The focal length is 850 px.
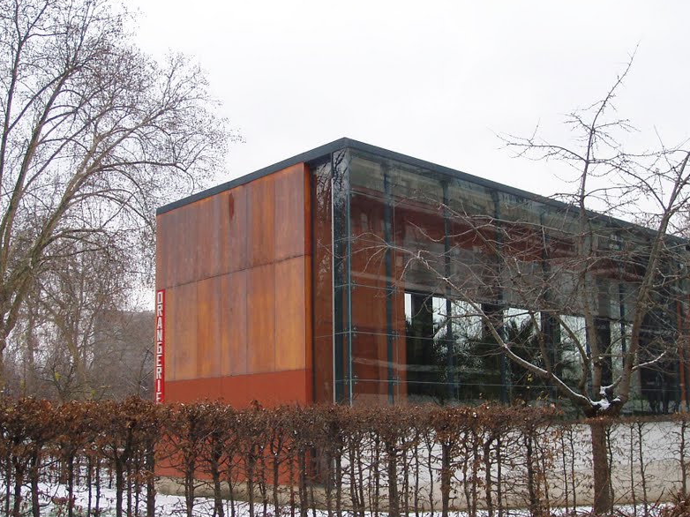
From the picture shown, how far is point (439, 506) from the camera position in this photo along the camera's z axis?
12158 millimetres

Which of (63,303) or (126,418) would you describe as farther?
(63,303)

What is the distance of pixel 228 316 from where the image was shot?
19040 millimetres

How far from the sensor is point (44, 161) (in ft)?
85.5

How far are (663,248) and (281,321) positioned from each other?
321 inches

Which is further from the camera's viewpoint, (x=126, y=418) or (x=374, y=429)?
(x=374, y=429)

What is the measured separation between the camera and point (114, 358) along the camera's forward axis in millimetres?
50251

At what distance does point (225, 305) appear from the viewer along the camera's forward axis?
62.8 ft

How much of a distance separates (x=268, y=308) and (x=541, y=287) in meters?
7.15

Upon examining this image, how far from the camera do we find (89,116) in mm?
25482

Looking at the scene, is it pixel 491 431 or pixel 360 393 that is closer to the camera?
pixel 491 431

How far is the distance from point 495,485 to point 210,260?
10557 millimetres

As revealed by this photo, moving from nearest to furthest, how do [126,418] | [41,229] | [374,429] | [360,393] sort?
[126,418] → [374,429] → [360,393] → [41,229]

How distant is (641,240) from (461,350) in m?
4.42

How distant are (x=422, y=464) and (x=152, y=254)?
56.1 ft

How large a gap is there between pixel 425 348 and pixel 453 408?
777cm

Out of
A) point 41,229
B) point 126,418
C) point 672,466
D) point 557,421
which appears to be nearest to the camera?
point 126,418

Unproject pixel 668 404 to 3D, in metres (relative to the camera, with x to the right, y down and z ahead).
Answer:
(9.04, 4.08, 23.83)

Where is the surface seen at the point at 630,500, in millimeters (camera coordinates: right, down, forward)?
(4832, 4101, 14373)

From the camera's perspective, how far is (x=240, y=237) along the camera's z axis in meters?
18.9

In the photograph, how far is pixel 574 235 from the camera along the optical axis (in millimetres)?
12970

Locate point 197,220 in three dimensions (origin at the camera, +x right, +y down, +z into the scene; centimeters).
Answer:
(-352, -91, 2034)

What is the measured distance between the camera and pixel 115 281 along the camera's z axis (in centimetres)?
2534
